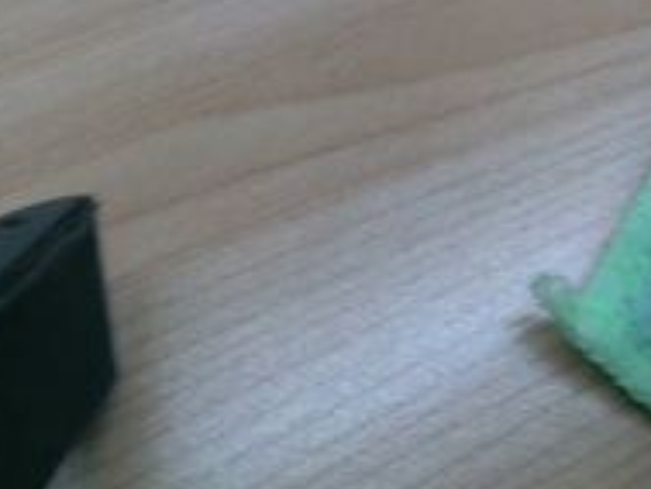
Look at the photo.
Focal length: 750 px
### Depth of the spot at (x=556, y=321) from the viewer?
99 mm

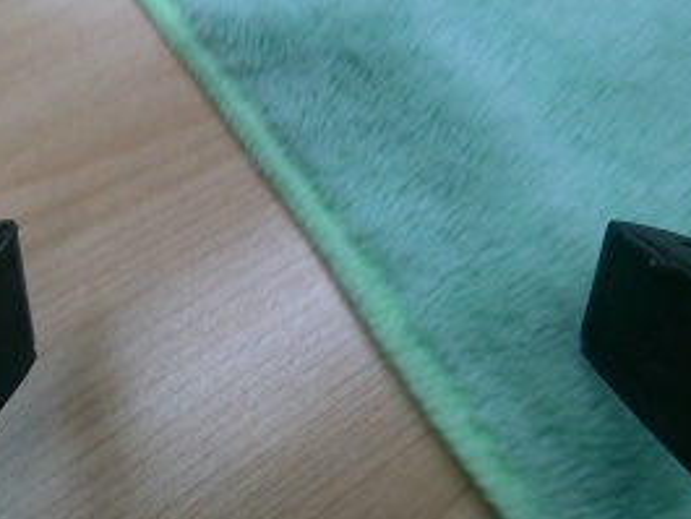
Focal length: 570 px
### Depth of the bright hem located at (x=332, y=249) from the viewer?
114 mm

